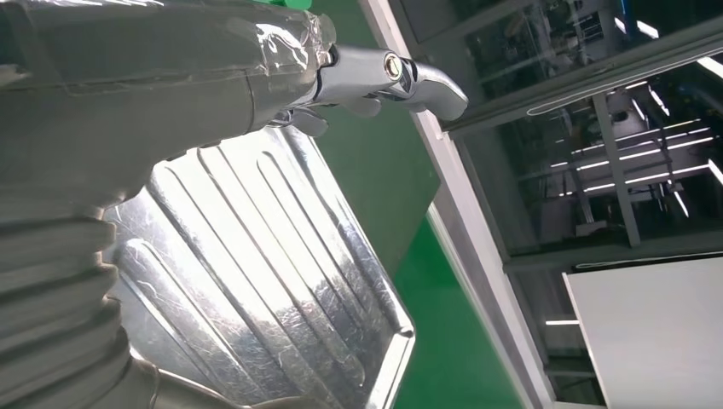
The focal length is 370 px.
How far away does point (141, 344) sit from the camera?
0.684 feet

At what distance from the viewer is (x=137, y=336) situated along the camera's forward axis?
20.8 cm

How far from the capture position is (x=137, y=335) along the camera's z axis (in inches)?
8.18
